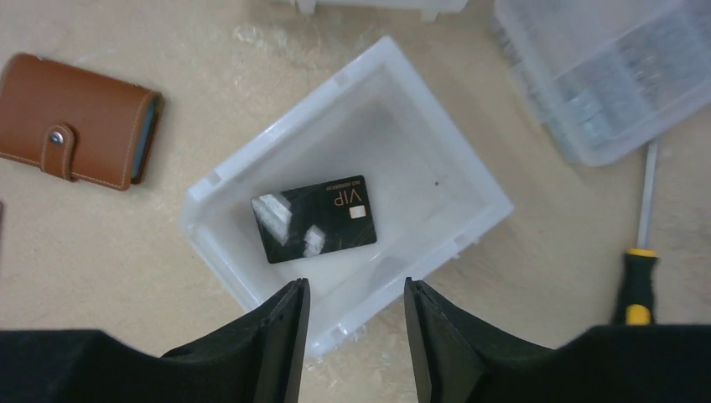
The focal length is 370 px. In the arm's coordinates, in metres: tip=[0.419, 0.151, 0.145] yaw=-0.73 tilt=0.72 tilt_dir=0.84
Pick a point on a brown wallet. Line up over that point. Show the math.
Brown wallet: pixel (80, 117)
Where the gripper would land: (358, 225)
Offset right in the picture ≈ -0.198 m
Offset up in the picture ≈ 0.079 m
Picture right, in the arm's axes = (cos(yaw), sin(yaw)) = (cos(-0.73), sin(-0.73)) = (0.745, -0.667)
Picture up, in the arm's axes = (-sin(yaw), cos(yaw)) = (0.667, 0.745)
Move = offset right * picture right + offset up * picture up = -0.198 * (0.745, -0.667) + 0.079 * (0.667, 0.745) = (-0.095, 0.191) m
New position = tip + move = (0.419, 0.151) + (-0.095, 0.191) = (0.324, 0.342) m
Distance to move = sqrt((-0.095)^2 + 0.191^2) = 0.213 m
Lined up before the move (within 0.02 m)? 0.213 >= 0.02, so no
